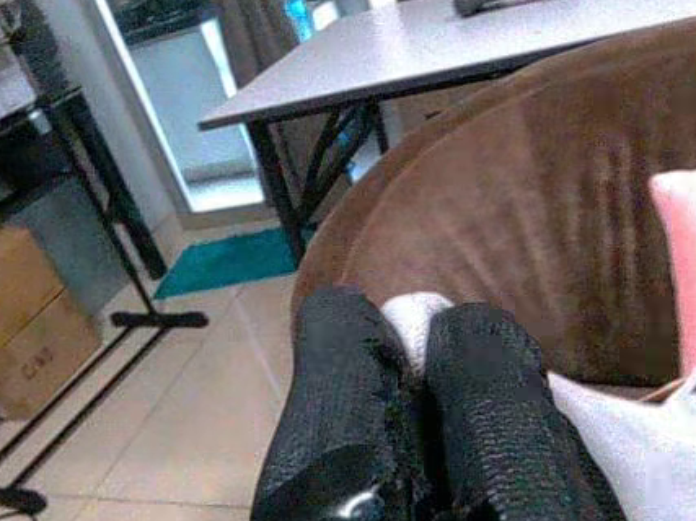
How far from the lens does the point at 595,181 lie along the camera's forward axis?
70.8 centimetres

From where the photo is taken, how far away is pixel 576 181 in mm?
717

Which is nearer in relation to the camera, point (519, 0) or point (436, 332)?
point (436, 332)

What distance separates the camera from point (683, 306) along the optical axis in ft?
1.879

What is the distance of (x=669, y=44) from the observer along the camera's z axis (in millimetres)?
697

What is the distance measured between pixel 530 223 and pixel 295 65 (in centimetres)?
62.2

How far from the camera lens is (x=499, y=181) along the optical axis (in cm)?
73.9

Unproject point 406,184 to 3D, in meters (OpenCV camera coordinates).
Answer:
(0.067, -0.085, 0.744)

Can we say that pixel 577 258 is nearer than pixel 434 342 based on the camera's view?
No

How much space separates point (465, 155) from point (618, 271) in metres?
0.210

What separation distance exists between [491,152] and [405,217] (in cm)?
12.5

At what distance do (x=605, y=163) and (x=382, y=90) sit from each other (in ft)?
1.101

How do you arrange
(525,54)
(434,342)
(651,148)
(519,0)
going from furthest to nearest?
(519,0), (525,54), (651,148), (434,342)

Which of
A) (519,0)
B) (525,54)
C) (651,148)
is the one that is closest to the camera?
(651,148)

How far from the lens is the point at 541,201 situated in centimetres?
73.1

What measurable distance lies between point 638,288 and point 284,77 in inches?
27.40

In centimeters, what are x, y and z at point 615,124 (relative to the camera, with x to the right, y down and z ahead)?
(28.6, -14.5, 69.9)

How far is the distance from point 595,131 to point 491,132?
0.113 metres

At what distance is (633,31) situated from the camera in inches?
29.78

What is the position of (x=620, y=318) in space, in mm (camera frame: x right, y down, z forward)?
(302, 64, 723)

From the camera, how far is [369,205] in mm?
745

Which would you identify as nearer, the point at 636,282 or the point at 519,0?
the point at 636,282

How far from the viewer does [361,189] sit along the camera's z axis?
2.541 feet
